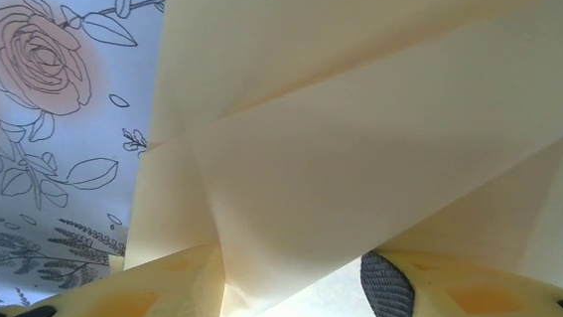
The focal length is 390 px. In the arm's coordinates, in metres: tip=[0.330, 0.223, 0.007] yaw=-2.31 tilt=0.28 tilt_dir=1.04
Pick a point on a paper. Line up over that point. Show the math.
Paper: at (327, 122)
Going straight down, the gripper lands at: (304, 259)
Offset right in the image ≈ 0.005 m
Offset up in the image ≈ 0.039 m
Image right, in the arm's axes = (cos(yaw), sin(yaw)) = (cos(-2.31), sin(-2.31)) = (-0.674, -0.739)
Image up, in the arm's axes = (-sin(yaw), cos(yaw)) = (0.739, -0.674)
Move = offset right · image right + offset up · image up = 0.005 · (-0.674, -0.739) + 0.039 · (0.739, -0.674) = (0.025, -0.030) m
Target = tip + move = (0.330, 0.223) + (0.025, -0.030) = (0.355, 0.193) m
Length of the move = √(0.025² + (-0.030)²) = 0.039 m
Lined up before moving (within 0.02 m)? 0.039 ≥ 0.02, so no
